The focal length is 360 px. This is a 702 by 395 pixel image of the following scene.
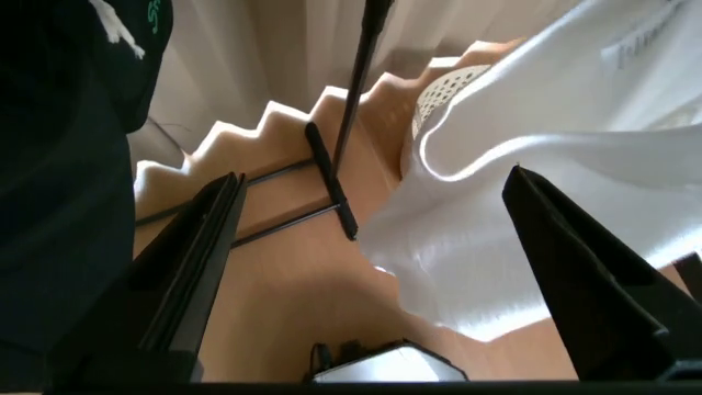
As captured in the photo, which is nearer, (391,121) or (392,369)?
(392,369)

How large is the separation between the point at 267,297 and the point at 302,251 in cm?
16.6

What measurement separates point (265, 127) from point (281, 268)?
0.458 m

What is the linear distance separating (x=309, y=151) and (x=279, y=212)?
0.723 ft

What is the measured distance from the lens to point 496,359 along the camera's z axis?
102.6cm

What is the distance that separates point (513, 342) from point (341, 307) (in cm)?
52.0

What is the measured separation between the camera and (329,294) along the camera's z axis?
1049mm

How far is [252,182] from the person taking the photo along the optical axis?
1.110 m

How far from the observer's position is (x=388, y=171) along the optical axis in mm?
1171

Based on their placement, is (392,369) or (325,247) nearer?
(392,369)

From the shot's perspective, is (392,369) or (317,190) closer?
(392,369)

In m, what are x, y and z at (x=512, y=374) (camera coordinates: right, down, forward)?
(0.477, 0.513, 1.020)

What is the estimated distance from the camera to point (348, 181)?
114.7cm

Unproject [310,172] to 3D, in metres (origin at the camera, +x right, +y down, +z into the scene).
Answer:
(-0.118, -0.079, 1.140)

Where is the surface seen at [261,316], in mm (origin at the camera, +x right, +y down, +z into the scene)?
(-247, 340, 1015)

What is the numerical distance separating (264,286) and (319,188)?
341 millimetres

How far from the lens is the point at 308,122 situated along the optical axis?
1171 millimetres

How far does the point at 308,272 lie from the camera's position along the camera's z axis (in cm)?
106.2

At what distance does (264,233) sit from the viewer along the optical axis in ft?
3.524

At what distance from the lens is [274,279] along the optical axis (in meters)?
1.047

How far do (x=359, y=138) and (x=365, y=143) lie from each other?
0.026m
